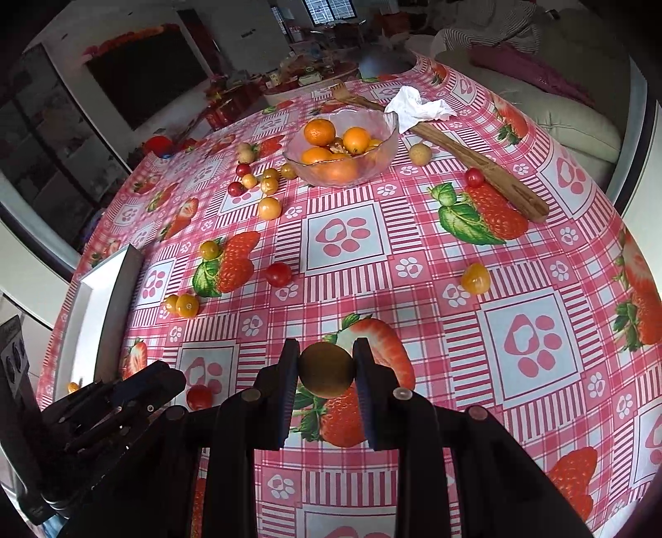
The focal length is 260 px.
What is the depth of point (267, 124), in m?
0.454
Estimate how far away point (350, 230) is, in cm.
22.0
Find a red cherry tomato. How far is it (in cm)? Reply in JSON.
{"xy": [279, 273], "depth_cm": 19.6}
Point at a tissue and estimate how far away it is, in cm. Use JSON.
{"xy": [410, 107], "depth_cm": 26.3}
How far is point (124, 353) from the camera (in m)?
0.237
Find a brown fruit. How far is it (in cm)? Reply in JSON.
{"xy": [327, 371], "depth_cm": 10.4}
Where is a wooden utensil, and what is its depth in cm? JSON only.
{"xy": [529, 204], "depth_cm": 16.1}
